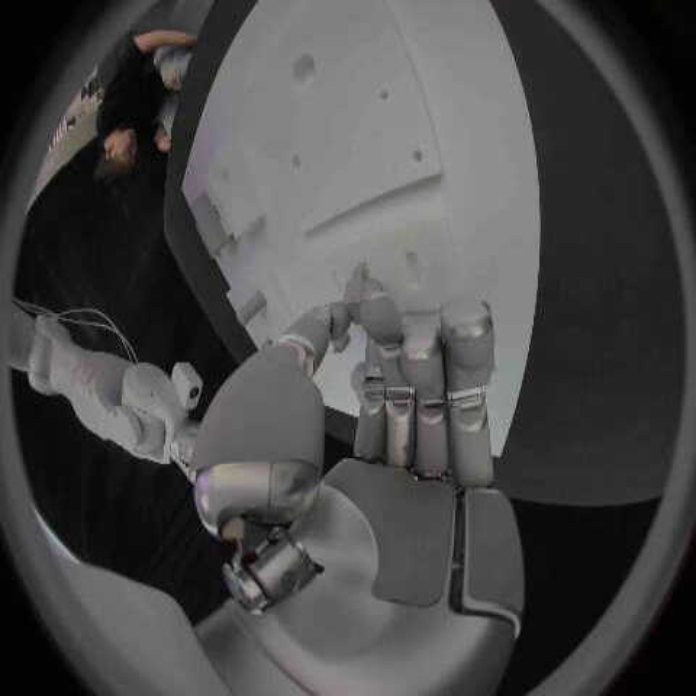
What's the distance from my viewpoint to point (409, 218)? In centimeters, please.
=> The depth is 10.0 cm.
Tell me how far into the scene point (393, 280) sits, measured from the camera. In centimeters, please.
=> Estimated at 12.0 cm.
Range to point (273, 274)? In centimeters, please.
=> Around 18.8 cm.
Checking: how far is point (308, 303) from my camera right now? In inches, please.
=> Approximately 7.4 in.
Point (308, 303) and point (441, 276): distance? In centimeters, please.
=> About 12.8 cm.
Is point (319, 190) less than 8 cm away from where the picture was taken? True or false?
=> False
